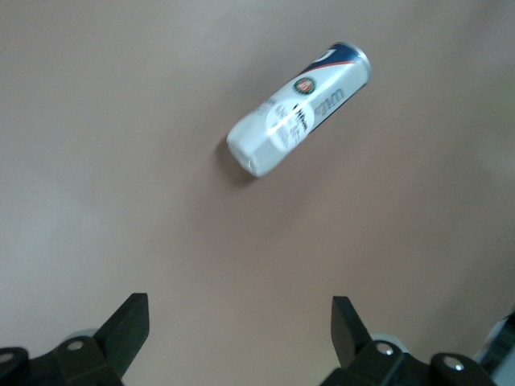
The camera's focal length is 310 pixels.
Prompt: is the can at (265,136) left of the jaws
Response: no

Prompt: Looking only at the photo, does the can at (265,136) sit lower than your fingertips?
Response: No.

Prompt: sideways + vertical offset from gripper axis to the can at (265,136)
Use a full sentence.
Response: Aligning the claw with the can at (265,136) in the end effector's frame takes 0.017 meters to the right and 0.117 meters up.

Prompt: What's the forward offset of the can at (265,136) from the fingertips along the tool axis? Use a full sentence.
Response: For the fingertips to be even with the can at (265,136), the arm must advance 0.236 meters.

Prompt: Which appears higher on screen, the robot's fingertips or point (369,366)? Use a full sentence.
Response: The robot's fingertips are higher in the image.

